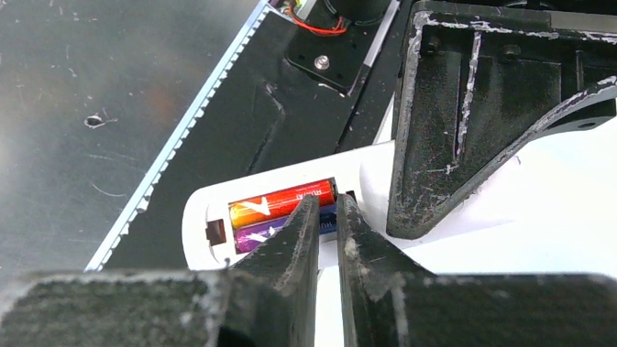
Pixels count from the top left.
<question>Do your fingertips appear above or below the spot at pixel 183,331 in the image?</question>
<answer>above</answer>
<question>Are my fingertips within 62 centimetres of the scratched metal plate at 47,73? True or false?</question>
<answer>true</answer>
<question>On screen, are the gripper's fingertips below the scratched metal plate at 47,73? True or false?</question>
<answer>true</answer>
